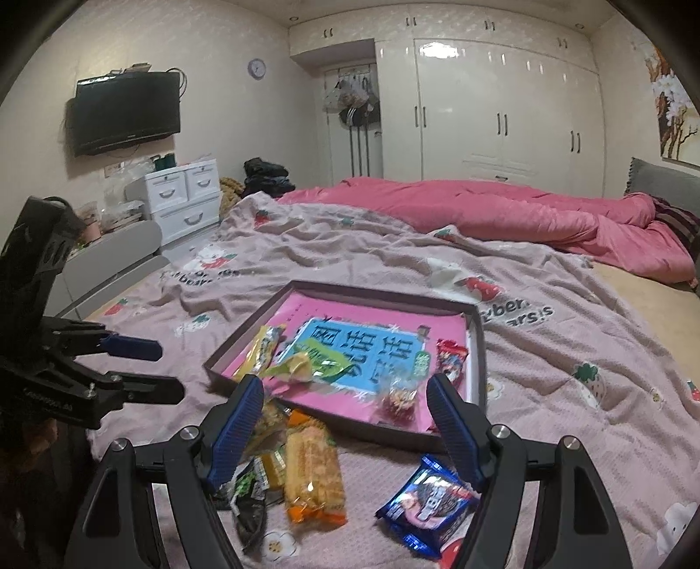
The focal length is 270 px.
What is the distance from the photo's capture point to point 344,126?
287.8 cm

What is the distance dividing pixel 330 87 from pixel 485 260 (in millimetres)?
3464

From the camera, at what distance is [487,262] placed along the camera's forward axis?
48.7cm

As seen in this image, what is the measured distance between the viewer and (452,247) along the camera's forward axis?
0.54m

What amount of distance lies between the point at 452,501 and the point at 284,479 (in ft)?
0.43

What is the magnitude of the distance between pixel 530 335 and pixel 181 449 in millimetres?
379

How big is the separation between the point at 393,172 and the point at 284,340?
2.59 m

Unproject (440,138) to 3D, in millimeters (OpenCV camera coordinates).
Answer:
(893, -1604, 2096)

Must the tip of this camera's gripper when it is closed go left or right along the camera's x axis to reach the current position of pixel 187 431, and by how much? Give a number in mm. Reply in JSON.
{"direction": "left", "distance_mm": 54}

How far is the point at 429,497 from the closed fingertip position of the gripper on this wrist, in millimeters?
127

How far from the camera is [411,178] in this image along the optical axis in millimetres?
2432

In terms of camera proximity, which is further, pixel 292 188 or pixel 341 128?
pixel 341 128

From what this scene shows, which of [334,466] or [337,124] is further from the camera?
[337,124]

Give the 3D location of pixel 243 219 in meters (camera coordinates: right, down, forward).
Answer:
(-0.325, -0.273, 0.772)

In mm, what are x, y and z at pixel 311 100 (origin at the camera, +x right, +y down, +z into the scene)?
(-452, -2615, 2652)

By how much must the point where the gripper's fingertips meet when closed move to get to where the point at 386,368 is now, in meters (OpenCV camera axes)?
(0.045, 0.037, 0.178)

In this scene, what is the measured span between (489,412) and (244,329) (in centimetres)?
31.7

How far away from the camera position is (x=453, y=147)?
2093mm

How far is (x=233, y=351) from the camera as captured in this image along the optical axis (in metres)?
0.33

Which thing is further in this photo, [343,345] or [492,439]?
[343,345]

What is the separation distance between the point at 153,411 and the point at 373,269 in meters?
0.44

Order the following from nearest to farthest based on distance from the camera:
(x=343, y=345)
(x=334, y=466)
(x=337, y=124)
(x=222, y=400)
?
(x=334, y=466)
(x=222, y=400)
(x=343, y=345)
(x=337, y=124)

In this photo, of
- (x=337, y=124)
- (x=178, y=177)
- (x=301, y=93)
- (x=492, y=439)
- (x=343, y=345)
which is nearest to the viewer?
(x=492, y=439)

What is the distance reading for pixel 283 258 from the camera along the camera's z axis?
1.867 ft

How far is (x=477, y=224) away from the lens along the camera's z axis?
67.2 centimetres

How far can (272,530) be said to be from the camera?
0.498 ft

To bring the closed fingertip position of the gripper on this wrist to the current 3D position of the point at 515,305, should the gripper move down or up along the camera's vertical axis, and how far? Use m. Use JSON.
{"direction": "up", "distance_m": 0.037}
